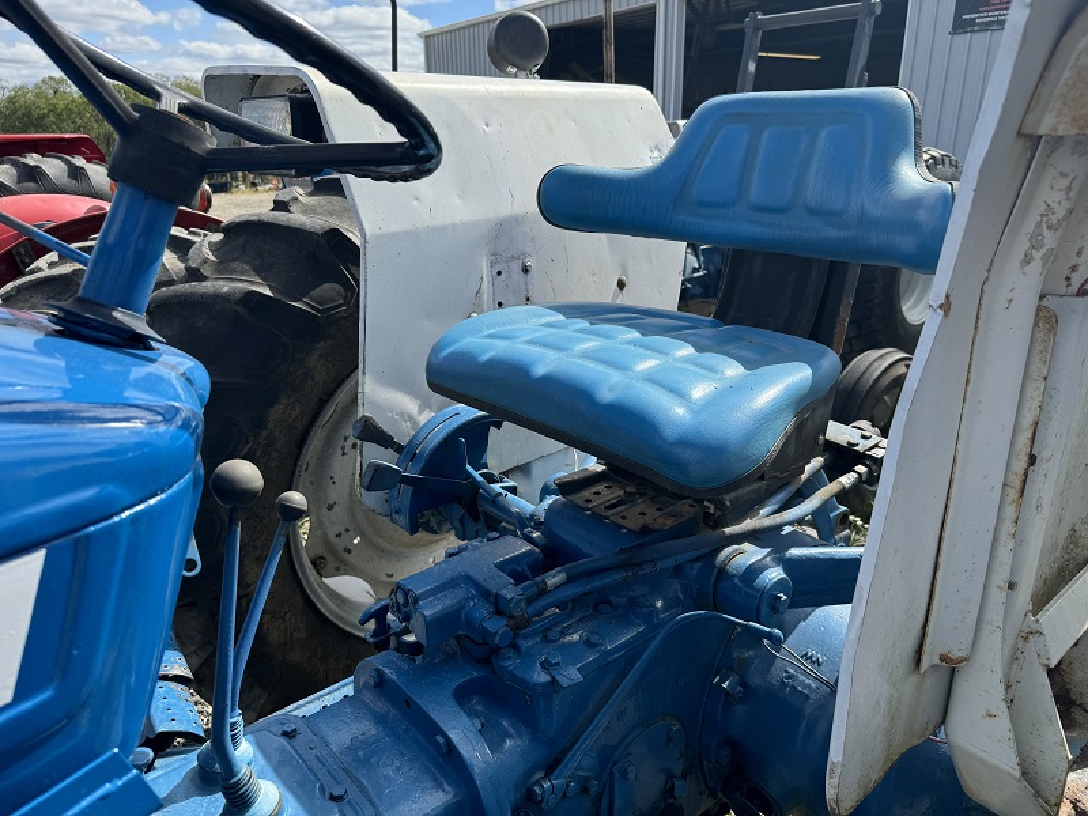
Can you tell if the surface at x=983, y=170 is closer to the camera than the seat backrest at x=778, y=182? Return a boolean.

true

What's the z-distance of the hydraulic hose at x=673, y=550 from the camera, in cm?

146.8cm

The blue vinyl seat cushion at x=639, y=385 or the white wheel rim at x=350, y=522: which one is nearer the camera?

the blue vinyl seat cushion

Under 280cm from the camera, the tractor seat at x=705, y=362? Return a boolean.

true

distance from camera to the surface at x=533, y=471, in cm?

202.7cm

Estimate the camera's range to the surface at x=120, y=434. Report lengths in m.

1.002m

